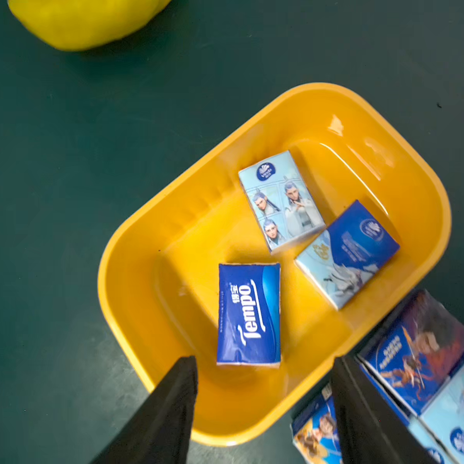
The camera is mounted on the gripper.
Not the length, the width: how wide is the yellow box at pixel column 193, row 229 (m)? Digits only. 0.171
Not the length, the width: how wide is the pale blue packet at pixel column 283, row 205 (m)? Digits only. 0.054
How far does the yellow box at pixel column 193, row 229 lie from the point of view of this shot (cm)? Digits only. 25.6
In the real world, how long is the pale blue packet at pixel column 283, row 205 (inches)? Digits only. 3.0
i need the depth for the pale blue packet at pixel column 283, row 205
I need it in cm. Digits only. 23.5
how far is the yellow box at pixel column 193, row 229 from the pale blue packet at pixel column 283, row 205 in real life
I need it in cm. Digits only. 9.1
